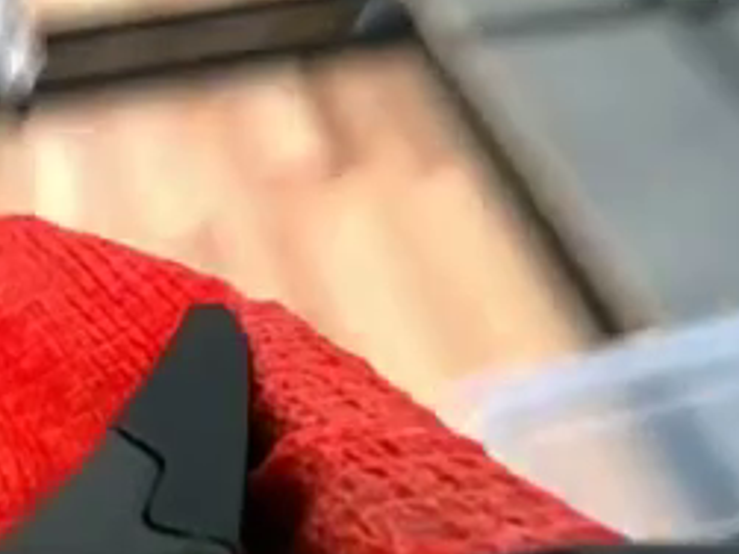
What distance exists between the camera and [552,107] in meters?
1.887

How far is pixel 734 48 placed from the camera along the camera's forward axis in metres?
2.062

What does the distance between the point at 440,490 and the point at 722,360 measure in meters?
0.339

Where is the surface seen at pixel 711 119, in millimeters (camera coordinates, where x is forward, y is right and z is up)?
(1926, 617, 300)

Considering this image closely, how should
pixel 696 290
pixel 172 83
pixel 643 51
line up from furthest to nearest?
pixel 643 51 > pixel 696 290 > pixel 172 83

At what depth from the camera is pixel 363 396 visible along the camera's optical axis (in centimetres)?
8.2

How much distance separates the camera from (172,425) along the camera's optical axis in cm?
7.4

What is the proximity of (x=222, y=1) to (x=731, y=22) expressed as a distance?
5.471 feet

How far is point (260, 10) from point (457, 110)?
16.6cm

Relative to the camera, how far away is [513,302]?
589 mm

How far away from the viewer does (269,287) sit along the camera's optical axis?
0.569 meters

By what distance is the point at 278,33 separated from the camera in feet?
2.274

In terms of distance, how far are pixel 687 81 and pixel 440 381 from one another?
160.1cm

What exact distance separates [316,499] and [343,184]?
55.5cm

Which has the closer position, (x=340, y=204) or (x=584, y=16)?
(x=340, y=204)

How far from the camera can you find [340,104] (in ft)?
2.205

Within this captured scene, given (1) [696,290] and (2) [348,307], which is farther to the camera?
(1) [696,290]

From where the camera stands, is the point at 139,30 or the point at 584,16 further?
the point at 584,16

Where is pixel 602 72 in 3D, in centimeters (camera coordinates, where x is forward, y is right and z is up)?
(197.0, 44.0, 40.5)

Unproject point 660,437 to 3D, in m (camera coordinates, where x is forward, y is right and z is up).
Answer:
(0.368, 0.098, -0.055)

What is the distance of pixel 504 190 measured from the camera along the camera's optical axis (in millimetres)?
642

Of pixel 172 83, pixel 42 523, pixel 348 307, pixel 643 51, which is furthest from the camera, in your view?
pixel 643 51

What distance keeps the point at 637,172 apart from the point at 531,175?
1.237 metres
